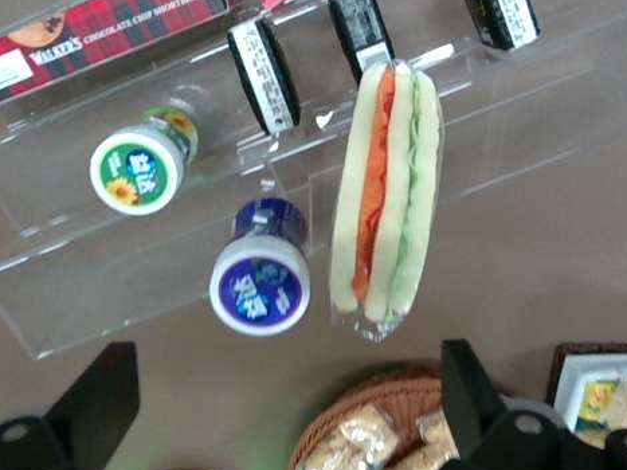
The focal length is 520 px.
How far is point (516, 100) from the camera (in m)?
0.49
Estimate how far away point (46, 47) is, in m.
0.36
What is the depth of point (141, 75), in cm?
45.5
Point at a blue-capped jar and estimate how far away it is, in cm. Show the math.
Location: (259, 281)
Endpoints: (215, 266), (308, 266)
Span in pixels = 308 - 215 = 93 px
True span ~ 5.0 cm
Depth = focal length * true span / span in pixels = 520 * 5.0 / 93 = 28.0 cm
